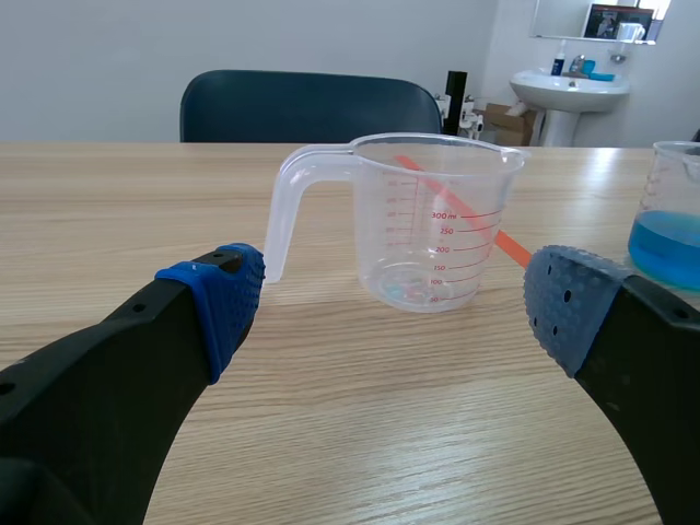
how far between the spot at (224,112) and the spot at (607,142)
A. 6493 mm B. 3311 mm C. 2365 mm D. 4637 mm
C
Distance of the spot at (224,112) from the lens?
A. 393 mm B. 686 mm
B
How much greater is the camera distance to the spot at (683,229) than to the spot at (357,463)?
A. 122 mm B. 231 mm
A
